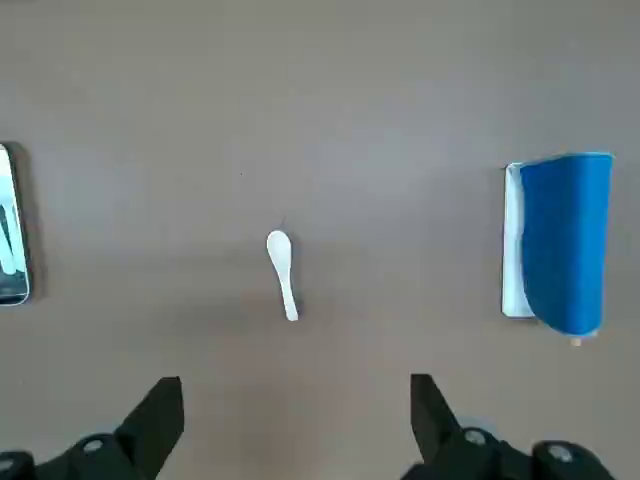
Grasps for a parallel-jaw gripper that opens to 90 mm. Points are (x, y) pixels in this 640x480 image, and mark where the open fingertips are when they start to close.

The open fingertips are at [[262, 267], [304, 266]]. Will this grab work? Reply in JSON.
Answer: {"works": true}

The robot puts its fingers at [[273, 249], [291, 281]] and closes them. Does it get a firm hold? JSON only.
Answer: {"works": false, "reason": "too_narrow"}

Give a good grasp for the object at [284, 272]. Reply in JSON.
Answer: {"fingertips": [[270, 272], [297, 271]]}

